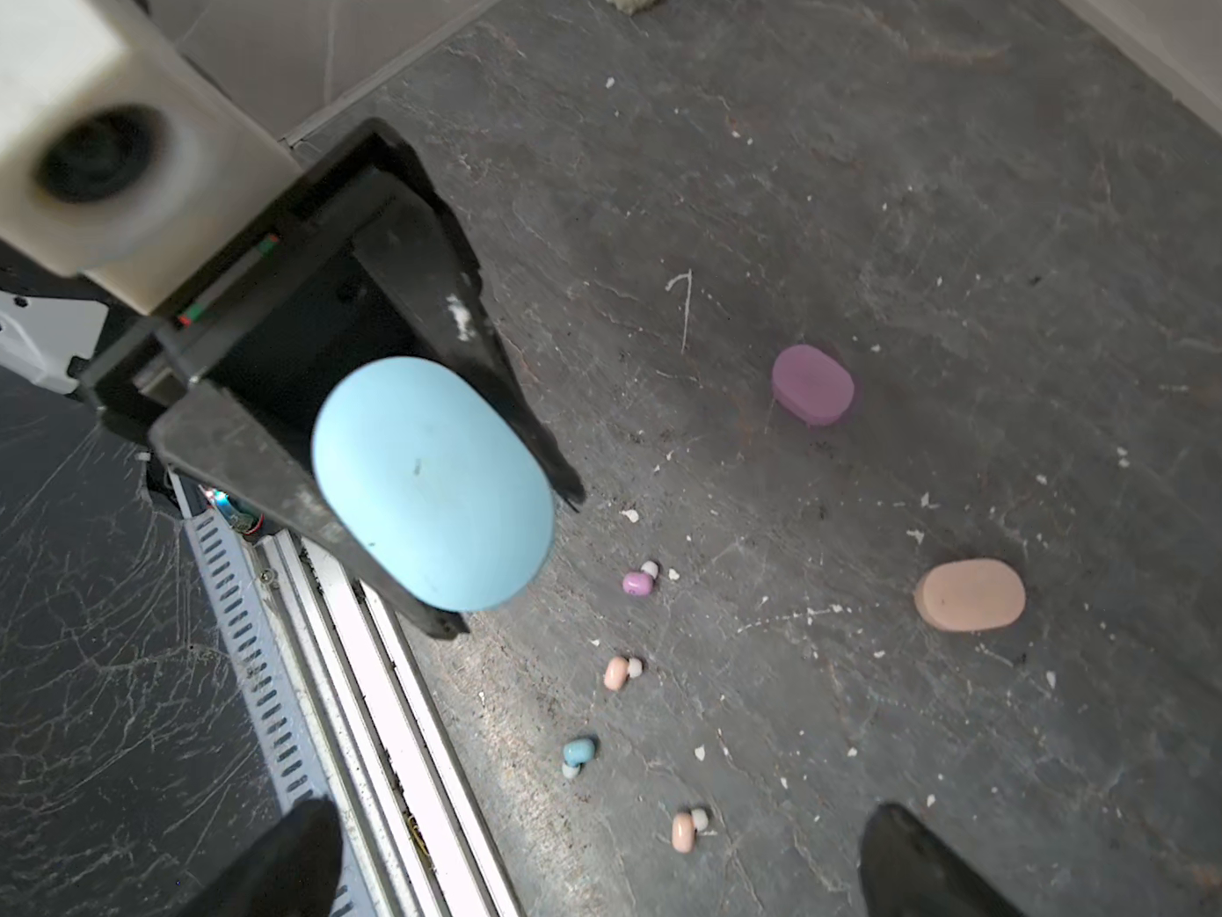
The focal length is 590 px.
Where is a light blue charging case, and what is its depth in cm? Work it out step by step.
Position in the image: (431, 478)
Opposite edges: (338, 384), (527, 582)
Size in pixels = √((527 - 338)² + (582 - 384)²) = 274 px
Actual size ≈ 5.9 cm
Distance from the camera = focal length · actual size / size in pixels = 590 · 5.9 / 274 = 12.7 cm
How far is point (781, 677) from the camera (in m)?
0.40
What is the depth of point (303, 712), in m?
0.44
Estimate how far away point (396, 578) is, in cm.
13.4
